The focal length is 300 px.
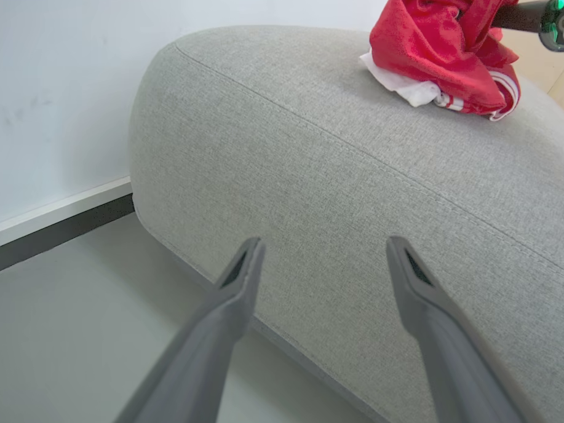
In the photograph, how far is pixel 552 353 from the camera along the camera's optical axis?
6.78 inches

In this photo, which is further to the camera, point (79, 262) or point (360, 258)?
point (79, 262)

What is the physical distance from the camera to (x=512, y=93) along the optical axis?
0.816 feet

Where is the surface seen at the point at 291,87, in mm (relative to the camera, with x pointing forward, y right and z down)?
(263, 9, -107)

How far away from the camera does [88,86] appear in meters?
0.404

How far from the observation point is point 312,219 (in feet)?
0.786

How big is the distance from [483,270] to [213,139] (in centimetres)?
23.9

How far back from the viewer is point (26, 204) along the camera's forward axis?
42.1 cm

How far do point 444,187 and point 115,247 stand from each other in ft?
1.576

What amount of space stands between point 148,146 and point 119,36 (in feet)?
0.601

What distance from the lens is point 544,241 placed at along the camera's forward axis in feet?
0.602

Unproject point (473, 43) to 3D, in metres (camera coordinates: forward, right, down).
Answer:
(0.254, 0.173, -0.154)

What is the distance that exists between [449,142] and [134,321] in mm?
426

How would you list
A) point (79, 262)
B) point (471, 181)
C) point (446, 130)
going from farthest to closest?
point (79, 262) → point (446, 130) → point (471, 181)

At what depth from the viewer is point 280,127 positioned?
251 mm

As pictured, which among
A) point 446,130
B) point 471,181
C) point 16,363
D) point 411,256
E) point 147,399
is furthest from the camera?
point 16,363

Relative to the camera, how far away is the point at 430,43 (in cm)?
23.7

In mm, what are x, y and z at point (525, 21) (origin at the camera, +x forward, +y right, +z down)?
(245, 220, -174)

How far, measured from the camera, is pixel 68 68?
376 mm

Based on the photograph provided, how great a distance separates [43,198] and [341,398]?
480mm

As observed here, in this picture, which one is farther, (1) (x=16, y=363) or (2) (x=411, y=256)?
(1) (x=16, y=363)

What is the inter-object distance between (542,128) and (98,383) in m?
0.562

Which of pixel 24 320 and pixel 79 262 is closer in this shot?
pixel 24 320
